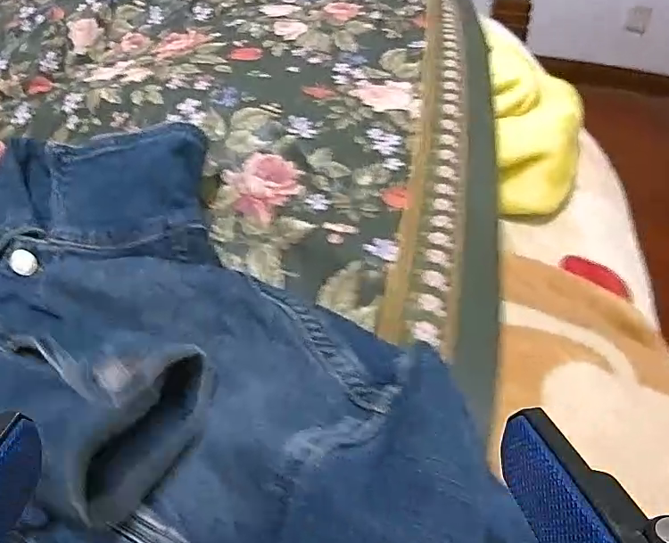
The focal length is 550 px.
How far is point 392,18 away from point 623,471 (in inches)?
18.50

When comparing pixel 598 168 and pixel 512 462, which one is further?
pixel 598 168

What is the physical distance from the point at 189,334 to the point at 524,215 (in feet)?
0.931

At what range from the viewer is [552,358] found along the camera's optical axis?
0.265 meters

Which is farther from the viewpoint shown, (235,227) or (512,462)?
(235,227)

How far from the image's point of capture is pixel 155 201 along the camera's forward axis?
1.048ft

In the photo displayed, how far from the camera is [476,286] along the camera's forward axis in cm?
29.7

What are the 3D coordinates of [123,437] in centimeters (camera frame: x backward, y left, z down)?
(-21.5, 8.9, 7.2)

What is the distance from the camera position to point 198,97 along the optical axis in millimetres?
399

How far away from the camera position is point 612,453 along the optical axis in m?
0.231

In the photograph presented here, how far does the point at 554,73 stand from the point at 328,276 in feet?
5.066

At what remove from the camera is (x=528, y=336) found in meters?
0.274

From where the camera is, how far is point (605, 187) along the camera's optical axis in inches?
19.66

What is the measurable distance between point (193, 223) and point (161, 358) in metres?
0.106

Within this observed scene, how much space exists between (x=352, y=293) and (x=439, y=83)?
24.0 centimetres

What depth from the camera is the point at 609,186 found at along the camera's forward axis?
508mm

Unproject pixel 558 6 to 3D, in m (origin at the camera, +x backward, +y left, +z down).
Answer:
(-1.391, -0.687, -0.768)

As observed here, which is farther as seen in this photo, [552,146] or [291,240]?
[552,146]

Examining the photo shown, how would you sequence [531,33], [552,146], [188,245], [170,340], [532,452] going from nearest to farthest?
[532,452] → [170,340] → [188,245] → [552,146] → [531,33]

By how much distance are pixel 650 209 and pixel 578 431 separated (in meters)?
1.216

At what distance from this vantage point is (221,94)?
1.324ft

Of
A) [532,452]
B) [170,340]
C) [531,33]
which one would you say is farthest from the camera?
[531,33]

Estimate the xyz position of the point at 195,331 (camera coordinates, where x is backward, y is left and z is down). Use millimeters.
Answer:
(-267, 69, 30)
